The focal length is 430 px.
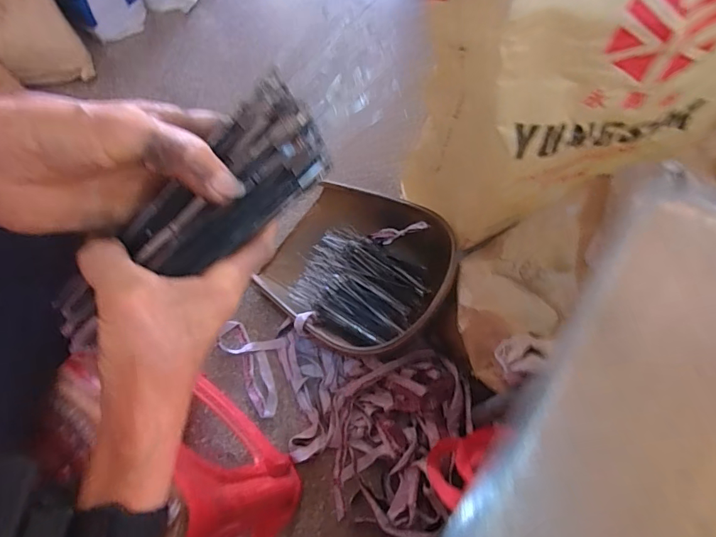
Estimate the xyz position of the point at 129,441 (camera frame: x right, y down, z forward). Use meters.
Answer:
(-0.114, 0.087, 0.214)

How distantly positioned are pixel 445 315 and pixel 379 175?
0.39 m

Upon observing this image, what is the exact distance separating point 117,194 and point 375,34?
123.6 centimetres

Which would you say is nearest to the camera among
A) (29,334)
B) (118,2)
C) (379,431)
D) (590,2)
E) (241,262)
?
(241,262)

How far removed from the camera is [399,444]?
750 millimetres

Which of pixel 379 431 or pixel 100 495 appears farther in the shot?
pixel 379 431

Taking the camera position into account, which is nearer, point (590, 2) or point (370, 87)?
point (590, 2)

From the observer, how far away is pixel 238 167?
226 millimetres

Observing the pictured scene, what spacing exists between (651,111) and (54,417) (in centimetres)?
70.0

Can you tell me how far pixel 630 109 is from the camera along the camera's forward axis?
0.50 m

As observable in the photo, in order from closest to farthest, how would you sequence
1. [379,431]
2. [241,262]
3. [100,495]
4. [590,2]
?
1. [100,495]
2. [241,262]
3. [590,2]
4. [379,431]

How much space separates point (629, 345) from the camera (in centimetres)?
25.7

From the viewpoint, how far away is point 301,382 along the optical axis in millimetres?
814

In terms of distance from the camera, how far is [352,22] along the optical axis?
1.27m

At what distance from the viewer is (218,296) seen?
0.25 metres

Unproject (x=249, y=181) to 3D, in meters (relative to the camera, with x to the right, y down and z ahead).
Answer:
(-0.060, -0.048, 0.236)

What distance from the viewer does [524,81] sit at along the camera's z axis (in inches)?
19.04

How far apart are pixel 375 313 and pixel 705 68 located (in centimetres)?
59.9

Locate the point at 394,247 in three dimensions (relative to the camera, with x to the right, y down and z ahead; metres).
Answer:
(0.078, -0.046, 0.929)

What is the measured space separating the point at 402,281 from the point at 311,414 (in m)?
0.32

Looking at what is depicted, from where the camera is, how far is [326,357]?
821mm

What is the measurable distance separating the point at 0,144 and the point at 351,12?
1330 mm

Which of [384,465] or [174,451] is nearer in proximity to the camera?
[174,451]
